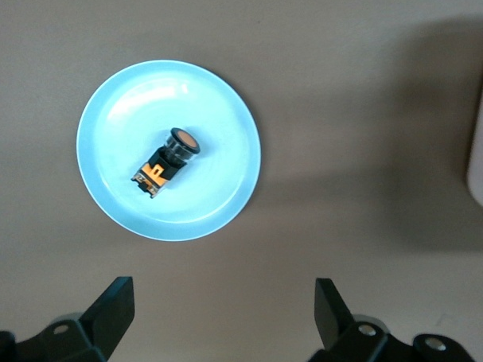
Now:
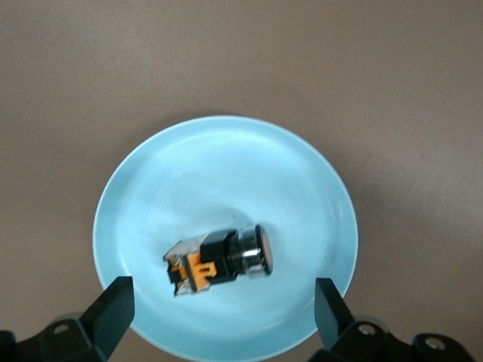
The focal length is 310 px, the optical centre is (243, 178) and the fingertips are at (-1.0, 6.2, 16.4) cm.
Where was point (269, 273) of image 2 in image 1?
[197, 152]
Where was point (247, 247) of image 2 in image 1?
[172, 145]
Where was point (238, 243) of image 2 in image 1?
[166, 147]
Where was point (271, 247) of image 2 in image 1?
[195, 137]
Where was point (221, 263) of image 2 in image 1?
[162, 162]
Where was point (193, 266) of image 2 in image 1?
[149, 173]
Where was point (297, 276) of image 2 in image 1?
[230, 151]
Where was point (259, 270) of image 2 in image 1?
[190, 155]
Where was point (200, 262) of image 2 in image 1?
[150, 168]
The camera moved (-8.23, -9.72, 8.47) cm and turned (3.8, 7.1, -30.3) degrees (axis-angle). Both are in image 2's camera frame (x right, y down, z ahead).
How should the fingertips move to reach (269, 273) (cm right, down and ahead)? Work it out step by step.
In image 1: (197, 152)
Lens distortion: small
Without the rotation = (197, 152) rotated by (-3.8, -7.1, 30.3) degrees = (174, 141)
Disparity in y = 141 − 273 = -132 px
Pixels from centre = 141 − 178 = -37 px
Depth = (focal length × move down − pixels from centre × move ahead) ÷ disparity = (310 × (-9.72) − (-37) × 8.47) ÷ (-132) = (-3013.2 − (-313.39)) ÷ (-132) = -2699.81 ÷ (-132) = 20.5 cm
Right of the camera = (x − centre x) × depth ÷ focal length = (269 − 243) × 20.5 ÷ 310 = 1.7 cm
Down from the camera = (y − centre y) × depth ÷ focal length = (273 − 178) × 20.5 ÷ 310 = 6.3 cm
Offset = (right, down, depth) − fingertips = (1.7, 6.3, 20.5) − (-1.0, 6.2, 16.4) = (2.7, 0.1, 4.1) cm
Between the fingers? no
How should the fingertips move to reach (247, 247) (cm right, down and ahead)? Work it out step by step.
In image 1: (172, 145)
Lens distortion: small
Without the rotation = (172, 145) rotated by (-3.8, -7.1, 30.3) degrees = (155, 122)
Disparity in y = 122 − 247 = -125 px
Pixels from centre = 122 − 178 = -56 px
Depth = (focal length × move down − pixels from centre × move ahead) ÷ disparity = (310 × (-9.72) − (-56) × 8.47) ÷ (-125) = (-3013.2 − (-474.32)) ÷ (-125) = -2538.88 ÷ (-125) = 20.3 cm
Right of the camera = (x − centre x) × depth ÷ focal length = (247 − 243) × 20.3 ÷ 310 = 0.3 cm
Down from the camera = (y − centre y) × depth ÷ focal length = (247 − 178) × 20.3 ÷ 310 = 4.5 cm
Offset = (right, down, depth) − fingertips = (0.3, 4.5, 20.3) − (-1.0, 6.2, 16.4) = (1.3, -1.7, 3.9) cm
Between the fingers? no
